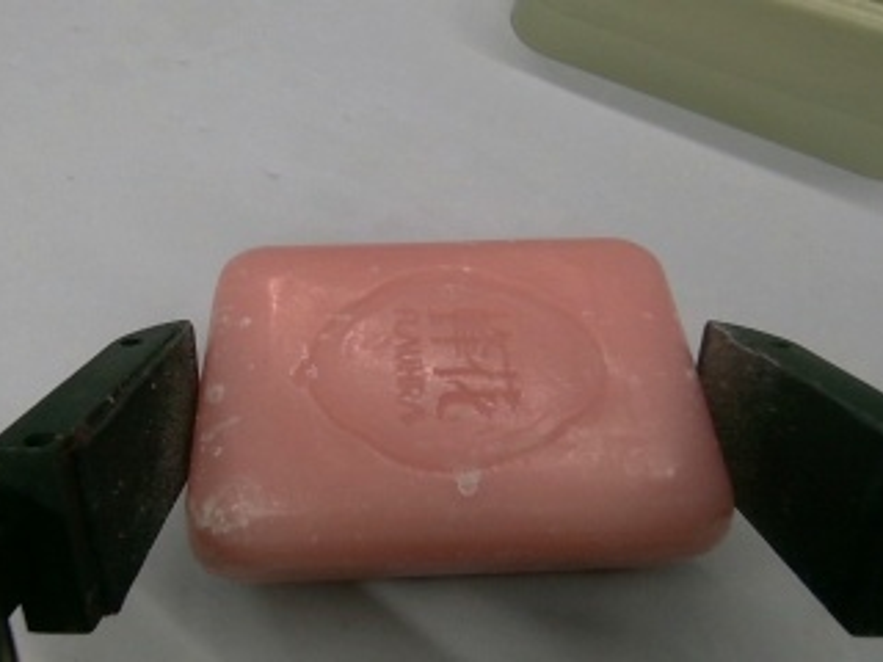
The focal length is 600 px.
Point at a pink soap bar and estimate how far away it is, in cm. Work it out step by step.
Location: (456, 423)
Endpoints: (200, 416), (702, 401)
Apparent span = √((702 − 200)² + (416 − 401)²) = 502 px
True span ≈ 6.9 cm
Depth = focal length × true span / apparent span = 600 × 6.9 / 502 = 8.2 cm
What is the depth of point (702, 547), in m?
0.076
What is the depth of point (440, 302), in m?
0.087
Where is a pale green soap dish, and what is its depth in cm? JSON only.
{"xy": [842, 75], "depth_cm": 13.6}
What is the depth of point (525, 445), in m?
0.076
